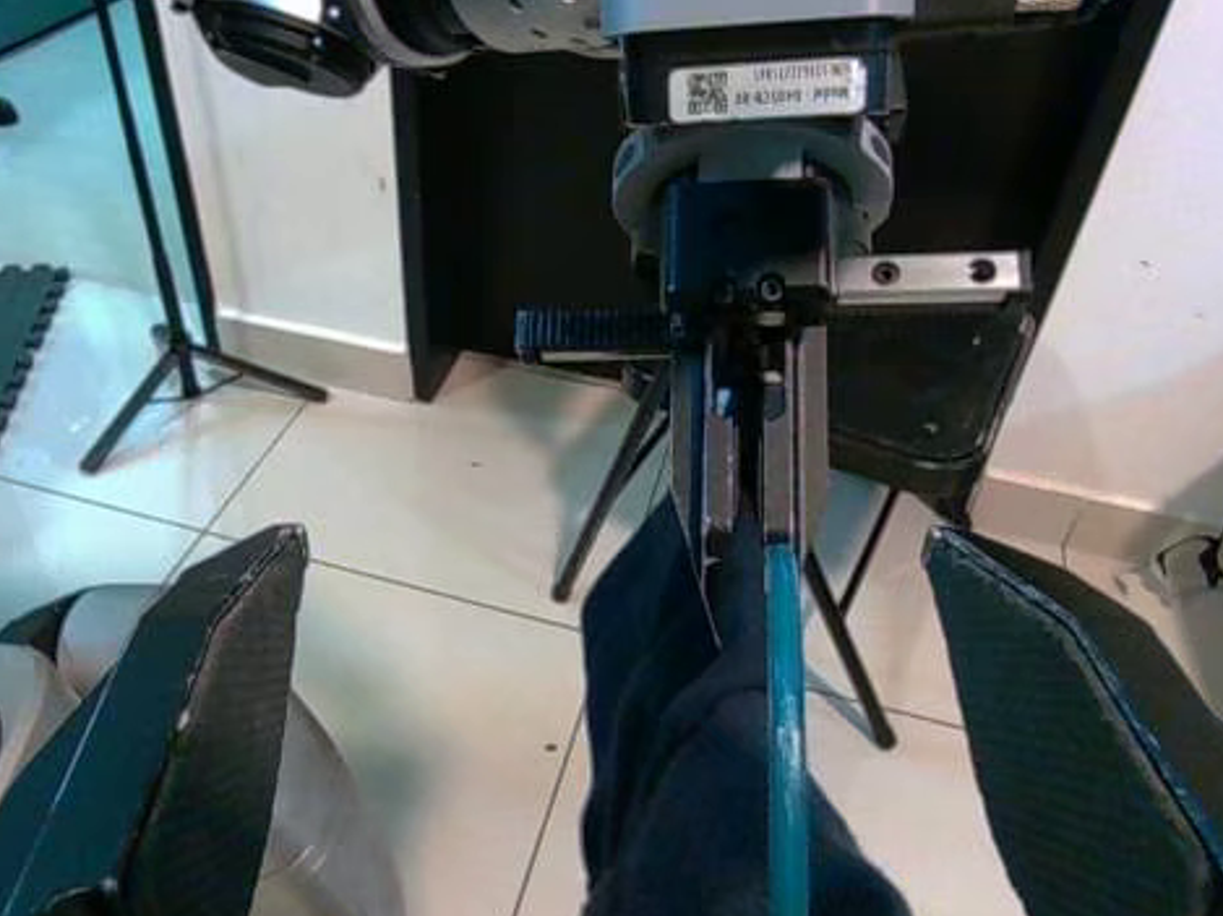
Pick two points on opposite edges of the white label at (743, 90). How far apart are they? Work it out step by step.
Actual size ≈ 4.1 cm
Opposite edges: (668, 94), (866, 85)
Size in the image = sqrt((866 - 668)^2 + (94 - 85)^2) = 198 px
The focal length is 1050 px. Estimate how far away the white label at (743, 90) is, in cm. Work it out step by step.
Depth = focal length * actual size / size in the image = 1050 * 4.1 / 198 = 21.7 cm
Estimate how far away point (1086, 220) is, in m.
1.10
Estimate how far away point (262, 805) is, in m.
0.09
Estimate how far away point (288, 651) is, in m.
0.11
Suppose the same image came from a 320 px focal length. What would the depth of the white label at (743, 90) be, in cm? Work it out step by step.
Depth = focal length * actual size / size in the image = 320 * 4.1 / 198 = 6.6 cm
